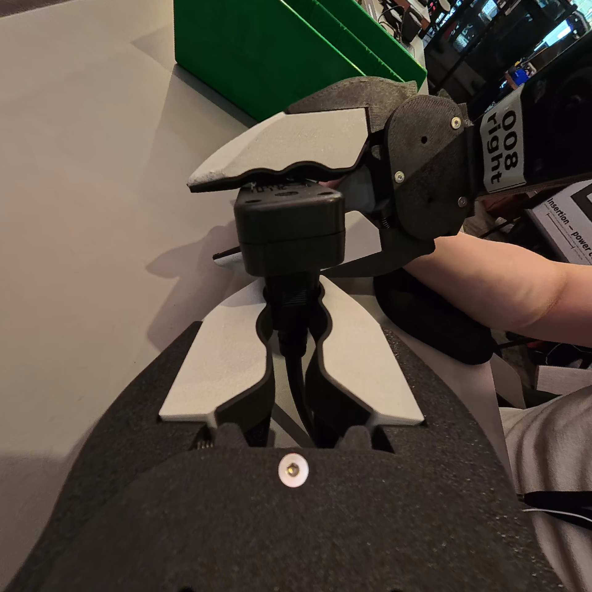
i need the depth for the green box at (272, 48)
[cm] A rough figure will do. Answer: It's roughly 23 cm from the lens.
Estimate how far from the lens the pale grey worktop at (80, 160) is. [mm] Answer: 178 mm, roughly.
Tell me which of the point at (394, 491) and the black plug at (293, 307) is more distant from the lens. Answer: the black plug at (293, 307)
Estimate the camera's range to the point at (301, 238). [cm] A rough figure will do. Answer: Close to 9 cm.
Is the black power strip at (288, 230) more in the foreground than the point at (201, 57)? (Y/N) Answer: Y
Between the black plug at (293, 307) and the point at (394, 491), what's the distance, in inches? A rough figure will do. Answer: Estimated: 3 in.
